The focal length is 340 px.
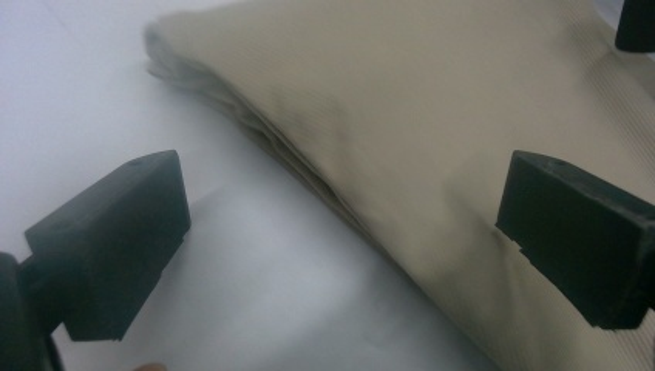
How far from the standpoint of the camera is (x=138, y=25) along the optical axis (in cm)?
12.2

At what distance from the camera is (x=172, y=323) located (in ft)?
0.285

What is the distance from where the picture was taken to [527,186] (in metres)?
0.078

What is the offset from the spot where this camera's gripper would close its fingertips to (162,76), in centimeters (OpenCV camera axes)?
(-5.9, -3.1, 0.2)

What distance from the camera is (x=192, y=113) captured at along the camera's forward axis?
11.0 centimetres

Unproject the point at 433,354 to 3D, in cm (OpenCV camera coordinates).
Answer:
(3.0, 4.8, 9.4)

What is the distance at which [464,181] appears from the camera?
0.101 metres

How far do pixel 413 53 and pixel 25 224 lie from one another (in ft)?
0.432

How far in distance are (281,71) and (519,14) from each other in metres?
0.118

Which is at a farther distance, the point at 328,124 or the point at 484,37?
the point at 484,37

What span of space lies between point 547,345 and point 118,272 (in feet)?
0.346

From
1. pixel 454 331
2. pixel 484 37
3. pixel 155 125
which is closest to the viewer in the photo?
pixel 454 331

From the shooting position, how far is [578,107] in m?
0.130

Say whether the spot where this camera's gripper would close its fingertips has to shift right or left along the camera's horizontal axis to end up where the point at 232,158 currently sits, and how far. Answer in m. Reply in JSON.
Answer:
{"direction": "left", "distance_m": 0.036}

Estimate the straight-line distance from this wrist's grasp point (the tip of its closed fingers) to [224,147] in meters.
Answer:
0.039

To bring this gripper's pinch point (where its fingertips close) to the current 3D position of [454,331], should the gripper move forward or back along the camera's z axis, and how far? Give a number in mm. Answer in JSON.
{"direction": "back", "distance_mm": 20}

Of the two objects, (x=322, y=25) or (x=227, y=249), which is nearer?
(x=227, y=249)

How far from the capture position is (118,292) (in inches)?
2.37

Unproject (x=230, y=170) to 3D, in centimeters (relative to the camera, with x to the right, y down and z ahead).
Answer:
(-3.1, -0.5, 10.7)

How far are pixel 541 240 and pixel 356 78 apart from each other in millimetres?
70

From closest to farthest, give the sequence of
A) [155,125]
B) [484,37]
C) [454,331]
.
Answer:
1. [454,331]
2. [155,125]
3. [484,37]

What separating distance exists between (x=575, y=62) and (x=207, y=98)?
0.150 metres

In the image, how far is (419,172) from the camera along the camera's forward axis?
100mm

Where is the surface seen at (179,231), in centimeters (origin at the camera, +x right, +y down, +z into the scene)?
(-3.7, 1.1, 8.3)

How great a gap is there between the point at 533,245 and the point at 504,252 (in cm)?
2.0

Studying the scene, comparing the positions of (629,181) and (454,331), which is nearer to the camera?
(454,331)

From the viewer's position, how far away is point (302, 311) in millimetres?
95
